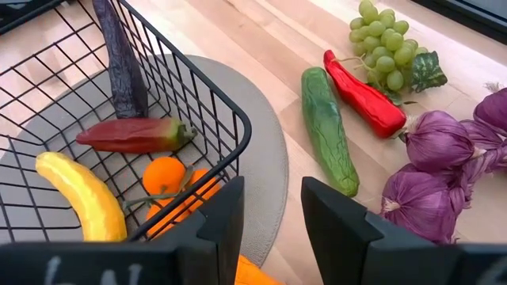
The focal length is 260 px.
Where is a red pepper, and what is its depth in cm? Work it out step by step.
Pixel: (135, 134)
Edge pixels: (78, 135), (196, 135)
Apparent span = 196 - 78 = 118 px
Physical span: about 13.4 cm
Distance = focal length * physical span / apparent span = 260 * 13.4 / 118 = 29.5 cm
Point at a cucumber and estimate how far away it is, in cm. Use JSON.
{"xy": [327, 131], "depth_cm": 26.6}
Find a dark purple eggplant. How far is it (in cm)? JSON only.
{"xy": [120, 67], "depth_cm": 29.0}
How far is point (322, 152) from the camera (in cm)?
26.4
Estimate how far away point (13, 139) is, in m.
0.32
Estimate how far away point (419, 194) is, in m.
0.18
